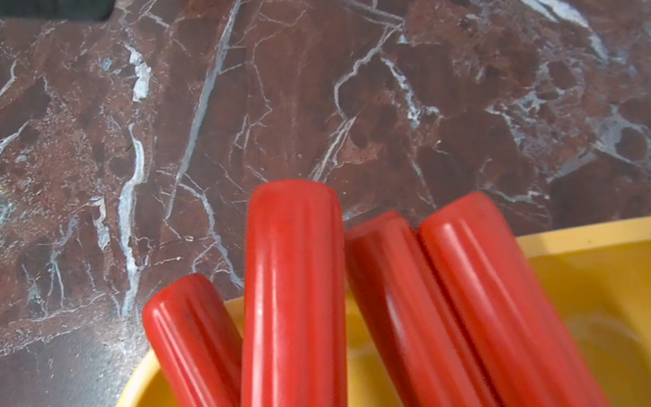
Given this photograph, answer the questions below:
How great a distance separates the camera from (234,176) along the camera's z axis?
0.240 m

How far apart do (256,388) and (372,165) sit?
172mm

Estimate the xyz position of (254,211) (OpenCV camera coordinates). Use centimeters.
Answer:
(-1.8, 0.2, 9.6)

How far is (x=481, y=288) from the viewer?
0.109m

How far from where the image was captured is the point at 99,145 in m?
0.256

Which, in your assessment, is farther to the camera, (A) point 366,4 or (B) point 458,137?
(A) point 366,4

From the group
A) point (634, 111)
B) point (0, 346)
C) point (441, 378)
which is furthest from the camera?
point (634, 111)

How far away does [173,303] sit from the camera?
4.41 inches

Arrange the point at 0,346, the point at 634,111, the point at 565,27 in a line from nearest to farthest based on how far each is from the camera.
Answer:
the point at 0,346 → the point at 634,111 → the point at 565,27

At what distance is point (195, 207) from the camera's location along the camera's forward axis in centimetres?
23.3

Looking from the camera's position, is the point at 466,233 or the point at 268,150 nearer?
the point at 466,233

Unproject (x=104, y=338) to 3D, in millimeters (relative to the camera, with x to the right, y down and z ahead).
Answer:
(-128, 73, 205)

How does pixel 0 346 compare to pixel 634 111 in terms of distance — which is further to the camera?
pixel 634 111

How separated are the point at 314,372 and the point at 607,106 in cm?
24.7

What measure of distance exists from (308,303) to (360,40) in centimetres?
22.8

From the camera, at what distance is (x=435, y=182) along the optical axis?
0.230 meters

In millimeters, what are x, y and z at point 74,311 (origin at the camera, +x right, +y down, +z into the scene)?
(-151, 60, 212)

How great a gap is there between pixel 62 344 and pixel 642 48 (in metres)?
0.385

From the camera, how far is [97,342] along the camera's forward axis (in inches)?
8.05

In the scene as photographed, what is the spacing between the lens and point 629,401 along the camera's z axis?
174 millimetres

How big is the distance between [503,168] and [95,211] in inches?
9.97

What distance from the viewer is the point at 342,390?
3.28 inches

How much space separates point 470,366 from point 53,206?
26.2cm
